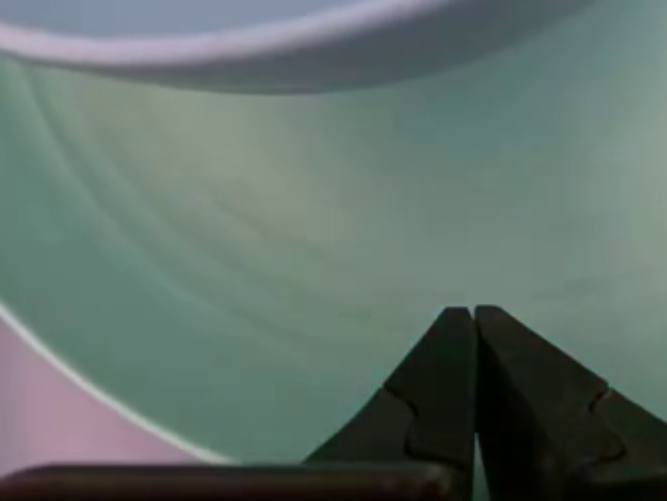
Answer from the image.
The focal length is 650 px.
[request] Quick one: depth of pixel x=473, y=389? No need to be exact. Tell me briefly.
[reply] Around 3 inches.
[request] I'd like to know the distance between pixel x=569, y=103 and pixel x=583, y=349. No need to be exact. Answer in a sentence.
[reply] They're about 2 inches apart.
[request] When you look at this photo, can you tell me which of the two, pixel x=425, y=337 or pixel x=425, y=445, is positioned farther away from the camera that took it? Answer in a sentence.
[reply] Pixel x=425, y=337 is the more distant one.
[request] Camera-to-pixel x=583, y=349 range? No need to be exact. Tell me briefly.
[reply] 5 inches from the camera.
[request] Judge whether pixel x=557, y=419 lies more than 2 inches away from the camera.
[reply] Yes
[request] If you measured from the camera, would pixel x=569, y=103 or pixel x=373, y=433 be closer? Tell me briefly.
[reply] Looks like pixel x=373, y=433.
